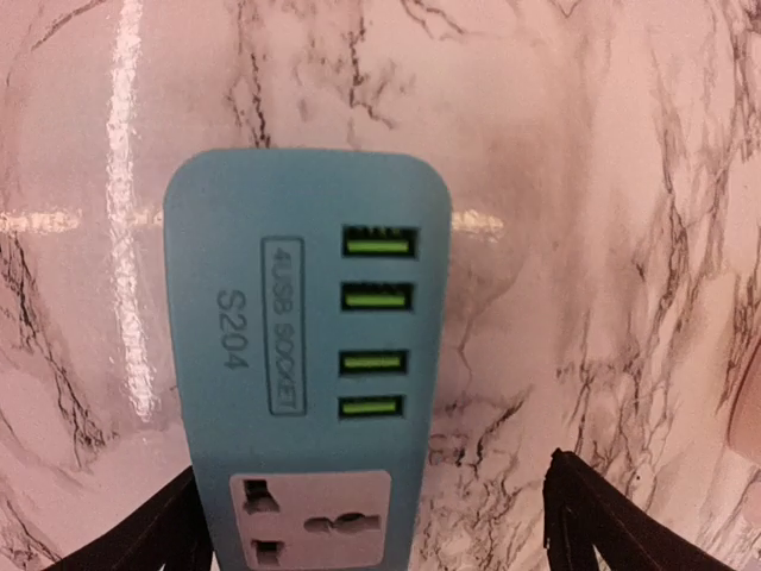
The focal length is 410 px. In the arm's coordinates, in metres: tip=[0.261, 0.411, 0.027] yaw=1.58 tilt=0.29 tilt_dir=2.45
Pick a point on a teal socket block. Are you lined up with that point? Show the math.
Teal socket block: at (303, 358)
Spot straight below the gripper: (375, 490)
Error right in the picture ≈ -0.016 m
Error up in the picture ≈ 0.045 m
Picture right, in the arm's axes = (cos(yaw), sin(yaw)) = (cos(1.58), sin(1.58)) = (-0.009, 1.000)
Picture up, in the arm's axes = (-sin(yaw), cos(yaw)) = (-1.000, -0.009)
Move = error right × picture right + error up × picture up = -0.016 × (-0.009, 1.000) + 0.045 × (-1.000, -0.009) = (-0.045, -0.016) m
Goal = tip + move = (0.261, 0.411) + (-0.045, -0.016) = (0.216, 0.395) m
Distance to move = √((-0.045)² + (-0.016)²) = 0.048 m
Lined up (within 0.02 m)? 0.048 ≥ 0.02, so no
